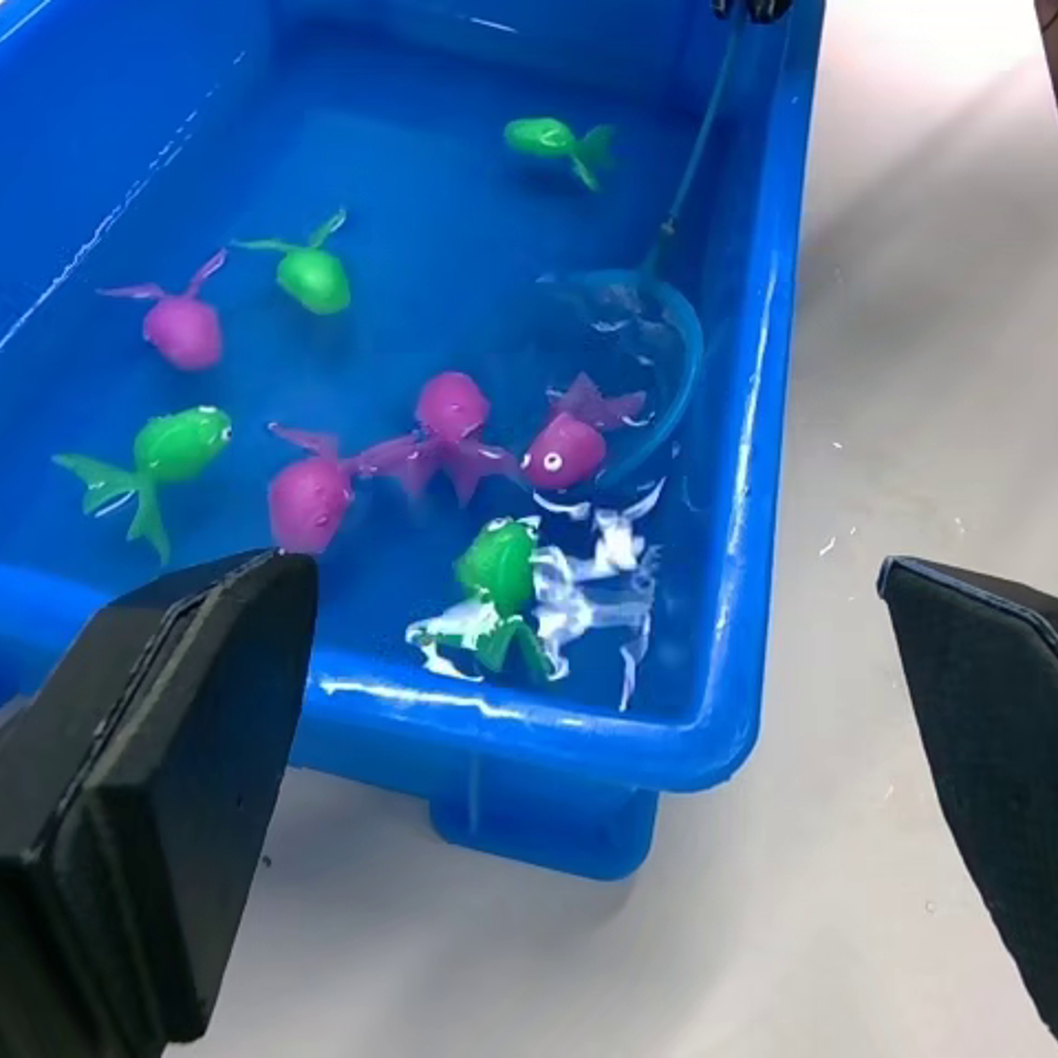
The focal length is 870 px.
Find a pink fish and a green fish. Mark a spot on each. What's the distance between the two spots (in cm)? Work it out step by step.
Pink fish: pixel (179, 325), depth ≈ 21.0 cm
Green fish: pixel (543, 137), depth ≈ 26.7 cm
Gap in the image plane ≈ 11.2 cm
Depth gap = 26.7 - 21.0 = 5.7 cm
Total distance = √(gap in the image plane² + depth gap²) = √(11.2² + 5.7²) = 12.6 cm
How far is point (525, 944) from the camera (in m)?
0.171
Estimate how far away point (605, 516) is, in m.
0.208
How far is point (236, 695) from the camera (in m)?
0.072
